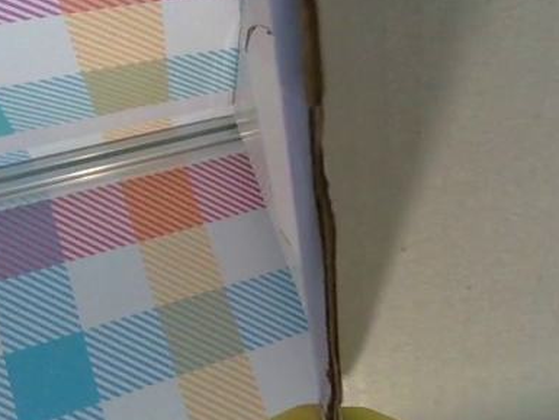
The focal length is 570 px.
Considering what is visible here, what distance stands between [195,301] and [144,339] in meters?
0.074

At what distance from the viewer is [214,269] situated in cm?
73.6

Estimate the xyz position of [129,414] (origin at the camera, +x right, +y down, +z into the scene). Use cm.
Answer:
(-17.1, 23.6, 66.3)

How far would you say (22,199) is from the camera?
28.97 inches

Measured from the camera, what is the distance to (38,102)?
2.064 ft

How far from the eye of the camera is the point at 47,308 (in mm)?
695

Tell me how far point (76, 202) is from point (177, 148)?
0.145 m

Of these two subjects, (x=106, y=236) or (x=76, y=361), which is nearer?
(x=76, y=361)

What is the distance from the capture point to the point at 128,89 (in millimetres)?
659

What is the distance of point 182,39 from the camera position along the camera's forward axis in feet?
1.993

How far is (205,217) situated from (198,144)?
10.0 centimetres

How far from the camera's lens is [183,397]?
0.676 metres

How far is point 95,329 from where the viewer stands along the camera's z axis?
0.693 metres

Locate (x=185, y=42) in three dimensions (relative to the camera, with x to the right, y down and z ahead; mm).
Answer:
(-98, -175, 611)

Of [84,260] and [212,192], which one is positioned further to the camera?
[212,192]

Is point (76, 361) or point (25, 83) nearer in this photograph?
point (25, 83)

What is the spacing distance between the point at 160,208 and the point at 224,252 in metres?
0.101

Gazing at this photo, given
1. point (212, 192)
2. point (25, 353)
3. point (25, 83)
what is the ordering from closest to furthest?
point (25, 83), point (25, 353), point (212, 192)

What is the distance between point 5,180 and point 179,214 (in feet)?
0.696

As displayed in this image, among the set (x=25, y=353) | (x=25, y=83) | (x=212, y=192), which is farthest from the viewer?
(x=212, y=192)

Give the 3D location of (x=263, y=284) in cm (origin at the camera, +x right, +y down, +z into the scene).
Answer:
(-2.0, 9.5, 73.6)

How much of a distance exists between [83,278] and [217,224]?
6.91 inches

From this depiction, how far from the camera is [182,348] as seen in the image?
69.7cm
